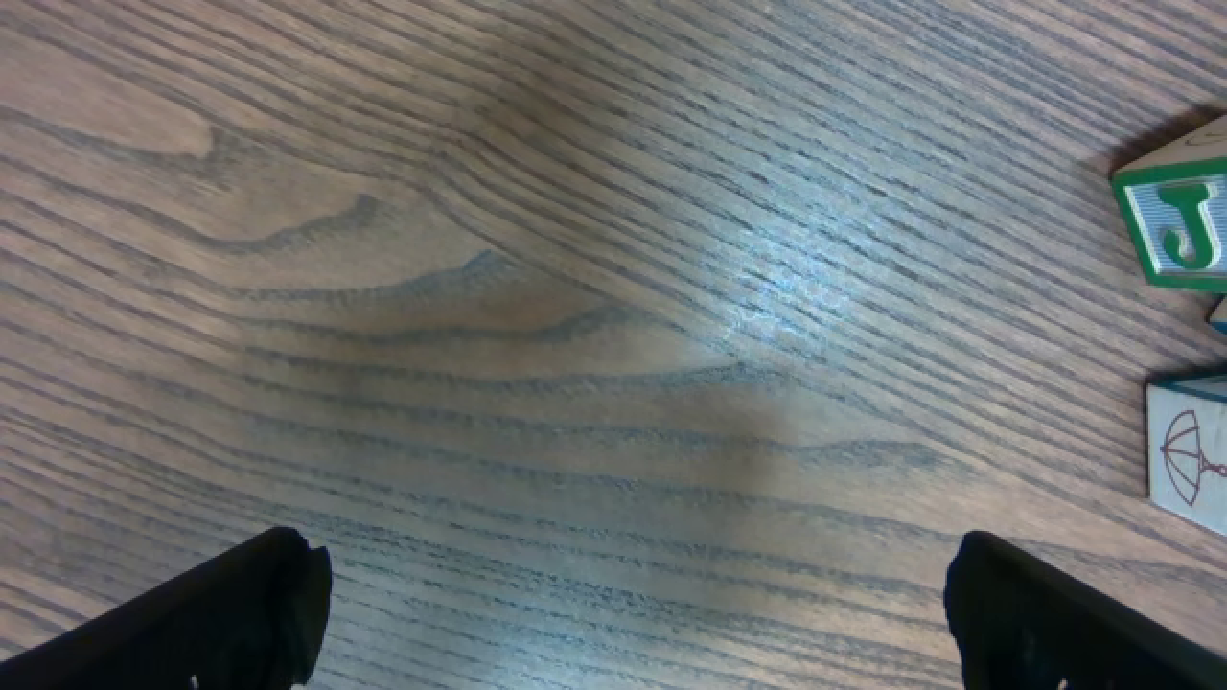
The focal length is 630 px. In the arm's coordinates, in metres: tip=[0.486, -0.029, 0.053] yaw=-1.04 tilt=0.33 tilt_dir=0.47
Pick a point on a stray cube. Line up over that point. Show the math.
Stray cube: at (1170, 184)
Going straight down, the gripper lands at: (607, 455)
Offset right in the picture ~ 0.114 m
Offset up in the picture ~ 0.063 m
Picture right, in the arm's axes = (cos(yaw), sin(yaw)) = (cos(-1.04), sin(-1.04)) = (0.506, -0.862)
Picture up, in the arm's axes = (-sin(yaw), cos(yaw)) = (0.862, 0.506)
Move = offset right * picture right + offset up * picture up = 0.114 * (0.506, -0.862) + 0.063 * (0.862, 0.506) = (0.112, -0.066) m
New position = tip + move = (0.486, -0.029) + (0.112, -0.066) = (0.598, -0.095) m
Distance to move = sqrt(0.112**2 + (-0.066)**2) = 0.130 m
Already lined up (within 0.02 m)? 0.130 >= 0.02, so no
